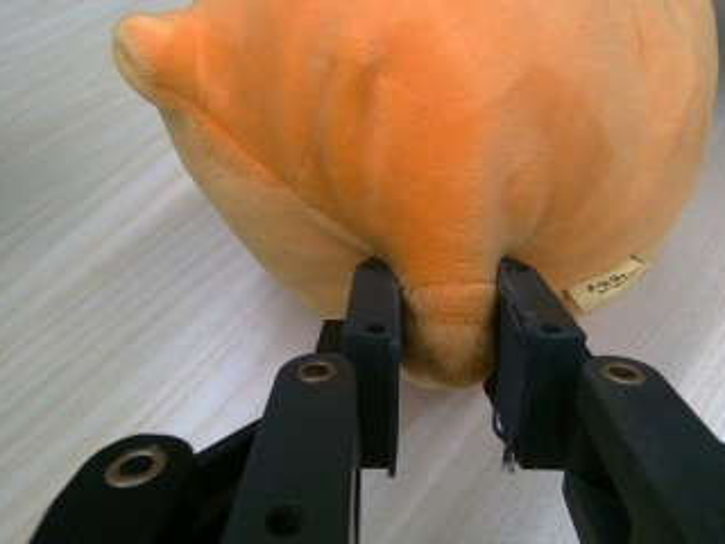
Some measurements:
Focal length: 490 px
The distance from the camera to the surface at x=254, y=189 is 3.8 inches.
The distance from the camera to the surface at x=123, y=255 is 7.4 inches.
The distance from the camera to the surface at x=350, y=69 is 3.7 inches.
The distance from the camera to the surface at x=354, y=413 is 2.5 inches.
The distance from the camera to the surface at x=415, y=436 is 5.6 inches.
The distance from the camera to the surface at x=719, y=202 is 7.0 inches.
